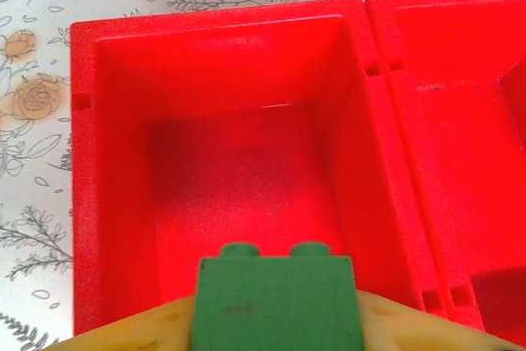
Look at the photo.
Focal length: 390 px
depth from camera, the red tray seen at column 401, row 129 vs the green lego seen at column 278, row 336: farther
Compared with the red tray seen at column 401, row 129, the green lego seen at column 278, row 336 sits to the left in the photo.
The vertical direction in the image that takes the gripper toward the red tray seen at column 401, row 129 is up.
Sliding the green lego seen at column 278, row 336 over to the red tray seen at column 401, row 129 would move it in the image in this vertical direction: up.
